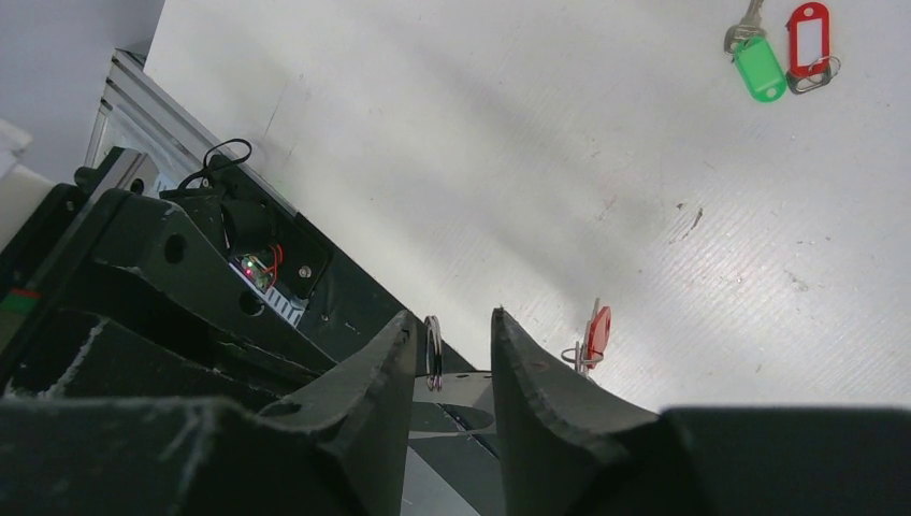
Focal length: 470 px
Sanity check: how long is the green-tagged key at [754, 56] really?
4.7 cm.

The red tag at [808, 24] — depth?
31.4 cm.

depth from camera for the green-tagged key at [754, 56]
32.7 cm.

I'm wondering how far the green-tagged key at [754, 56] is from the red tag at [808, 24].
3.5 cm.

